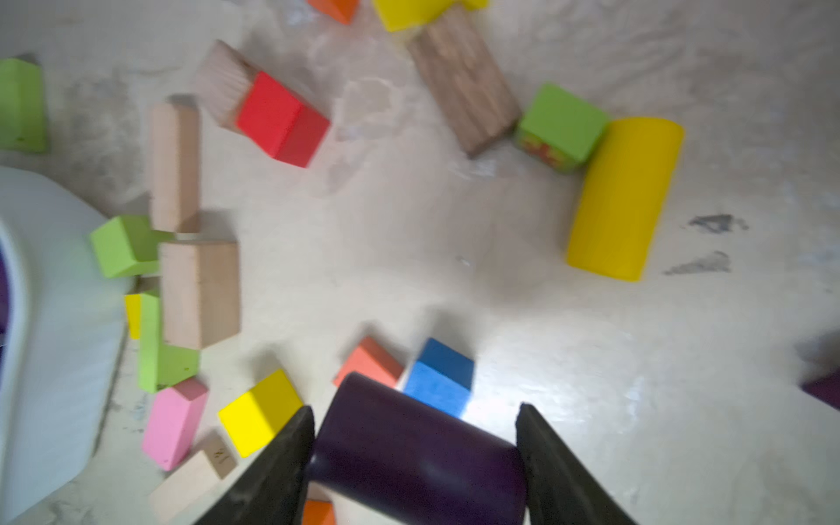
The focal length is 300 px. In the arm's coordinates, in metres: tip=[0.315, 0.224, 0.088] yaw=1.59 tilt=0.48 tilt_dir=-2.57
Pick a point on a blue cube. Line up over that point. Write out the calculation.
Blue cube: pixel (439, 382)
Spot straight below the gripper: (417, 428)
Error right in the picture ≈ -0.001 m
Error up in the picture ≈ -0.006 m, after correcting for the viewing angle (in raw pixels, the point is above the landing spot)
Picture right, in the arm's axes = (cos(yaw), sin(yaw)) = (cos(1.59), sin(1.59)) = (-0.019, 1.000)
Picture up, in the arm's axes = (-sin(yaw), cos(yaw)) = (-1.000, -0.019)
Move = error right · picture right + error up · picture up = -0.001 · (-0.019, 1.000) + (-0.006) · (-1.000, -0.019) = (0.006, -0.001) m
Target = tip + move = (0.315, 0.224) + (0.006, -0.001) = (0.321, 0.223) m
Distance to move = √(0.006² + (-0.001)²) = 0.006 m
Lined up already (within 0.02 m)? 0.006 < 0.02, so yes
